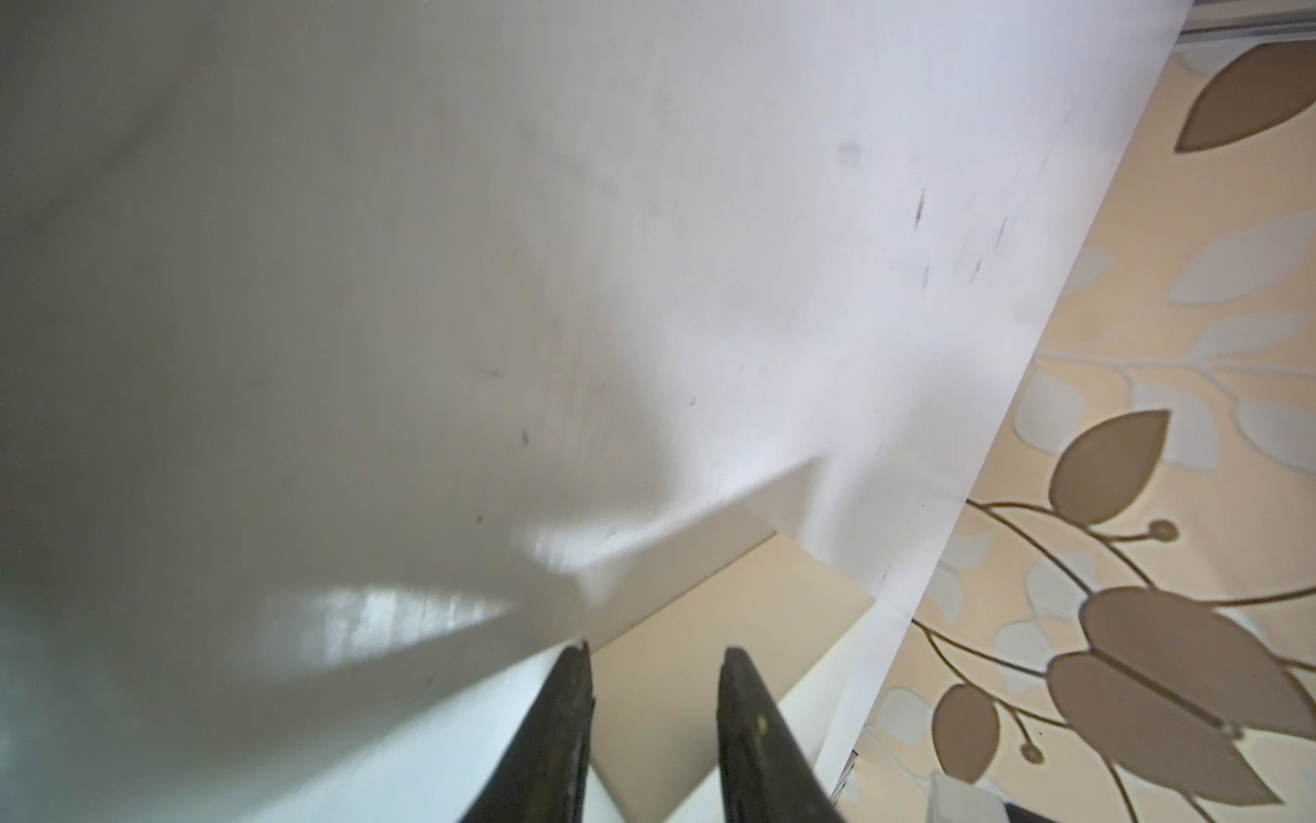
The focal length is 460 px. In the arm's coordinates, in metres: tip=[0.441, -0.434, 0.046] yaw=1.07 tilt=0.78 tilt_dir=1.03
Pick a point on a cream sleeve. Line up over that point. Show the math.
Cream sleeve: at (676, 697)
Where the gripper would land: (602, 614)
Error right in the picture: about 0.005 m
Error up in the picture: about -0.014 m
Picture right, in the arm's axes = (cos(yaw), sin(yaw)) = (cos(1.07), sin(1.07)) = (0.480, 0.877)
Picture up, in the arm's axes = (-sin(yaw), cos(yaw)) = (-0.877, 0.480)
Move = error right * picture right + error up * picture up = 0.005 * (0.480, 0.877) + (-0.014) * (-0.877, 0.480) = (0.015, -0.002) m
Target = tip + move = (0.441, -0.434) + (0.015, -0.002) = (0.456, -0.436) m
Length of the move = sqrt(0.015^2 + (-0.002)^2) = 0.015 m
Lined up to begin with (within 0.02 m)? 0.015 < 0.02, so yes
